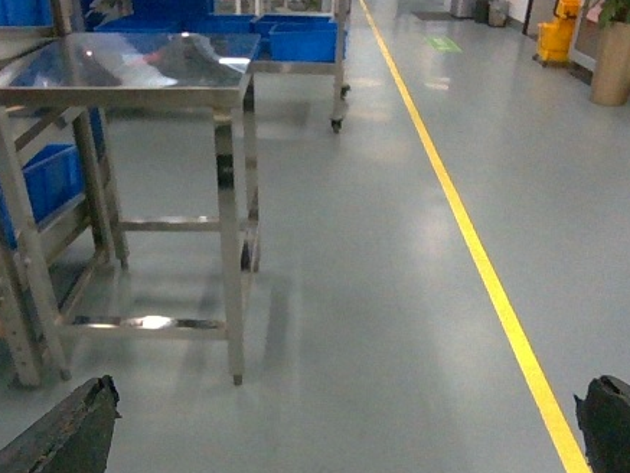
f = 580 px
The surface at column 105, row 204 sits 190.5 cm from the camera.
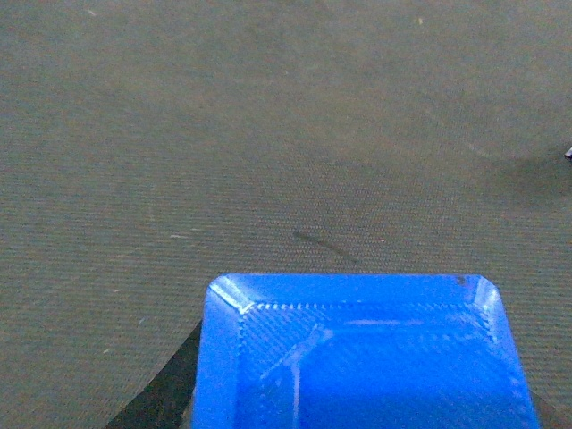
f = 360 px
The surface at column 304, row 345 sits 6.0 cm from the camera.
